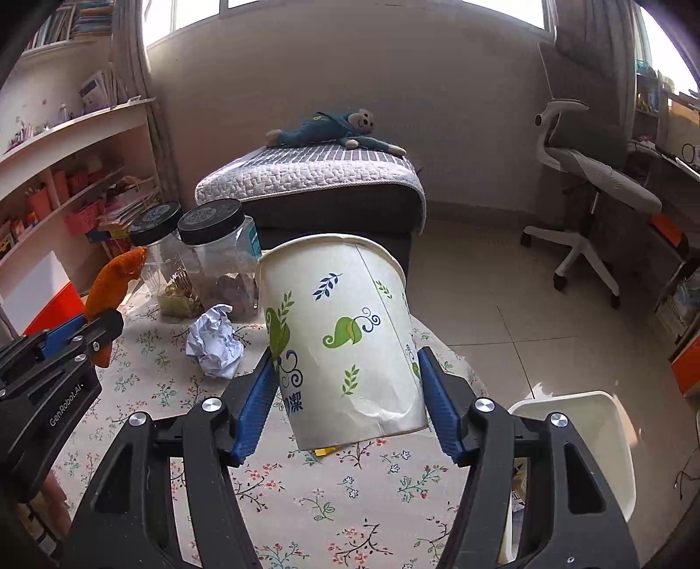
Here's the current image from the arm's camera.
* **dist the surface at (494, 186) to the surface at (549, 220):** 353 millimeters
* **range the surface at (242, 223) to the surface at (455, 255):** 841 millimeters
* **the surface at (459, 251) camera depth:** 986 millimeters
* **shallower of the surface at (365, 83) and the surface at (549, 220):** the surface at (365, 83)
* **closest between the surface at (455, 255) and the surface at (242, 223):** the surface at (242, 223)
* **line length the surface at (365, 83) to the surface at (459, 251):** 776 millimeters
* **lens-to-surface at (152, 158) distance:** 926 millimeters
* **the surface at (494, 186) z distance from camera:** 1090 millimeters
